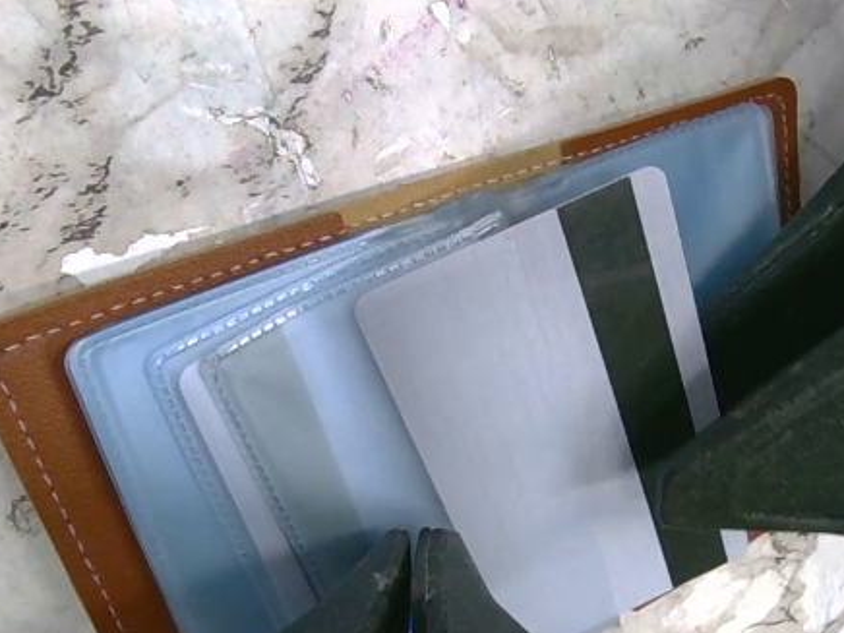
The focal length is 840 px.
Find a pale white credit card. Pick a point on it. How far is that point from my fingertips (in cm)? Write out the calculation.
Where the fingertips would meet: pixel (414, 547), depth ≈ 14.9 cm
Pale white credit card: pixel (527, 403), depth ≈ 14.5 cm
Forward = object depth - fingertip depth = 14.5 - 14.9 = -0.4 cm
Right of the fingertips ≈ 2.0 cm
Down from the fingertips ≈ -2.5 cm
Total distance = sqrt(forward^2 + right^2 + down^2) = sqrt((-0.4)^2 + 2.0^2 + (-2.5)^2) = 3.2 cm
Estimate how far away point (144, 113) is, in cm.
11.8
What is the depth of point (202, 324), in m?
0.123
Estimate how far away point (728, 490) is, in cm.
14.0
